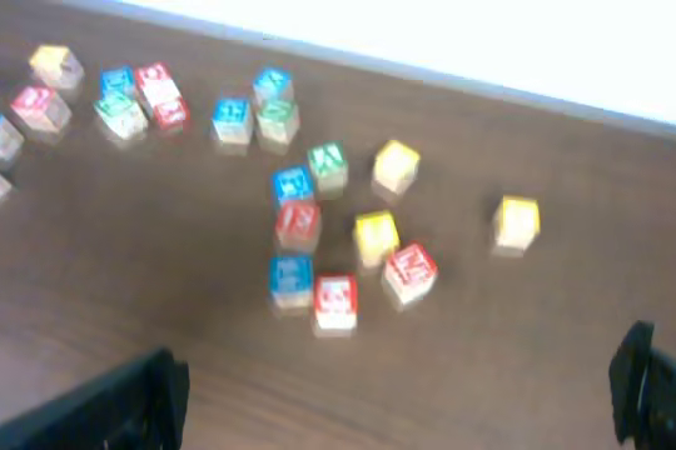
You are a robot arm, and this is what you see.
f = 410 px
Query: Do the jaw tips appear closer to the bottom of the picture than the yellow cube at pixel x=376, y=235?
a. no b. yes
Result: b.
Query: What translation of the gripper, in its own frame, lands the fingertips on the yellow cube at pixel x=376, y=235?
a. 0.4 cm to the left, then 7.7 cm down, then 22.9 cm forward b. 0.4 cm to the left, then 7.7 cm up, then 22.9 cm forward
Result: a.
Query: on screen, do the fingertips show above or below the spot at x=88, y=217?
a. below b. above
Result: a.
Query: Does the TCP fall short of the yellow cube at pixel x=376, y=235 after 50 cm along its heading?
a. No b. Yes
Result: a.
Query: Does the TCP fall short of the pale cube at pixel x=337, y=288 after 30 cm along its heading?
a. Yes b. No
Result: b.
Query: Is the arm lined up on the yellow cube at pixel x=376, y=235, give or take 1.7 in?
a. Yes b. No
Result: b.
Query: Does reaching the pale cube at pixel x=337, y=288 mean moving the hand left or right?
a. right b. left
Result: b.
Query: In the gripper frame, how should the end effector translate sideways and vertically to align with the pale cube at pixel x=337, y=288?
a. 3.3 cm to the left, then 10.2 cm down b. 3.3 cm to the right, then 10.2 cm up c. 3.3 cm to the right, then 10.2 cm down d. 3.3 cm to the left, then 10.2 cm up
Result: a.
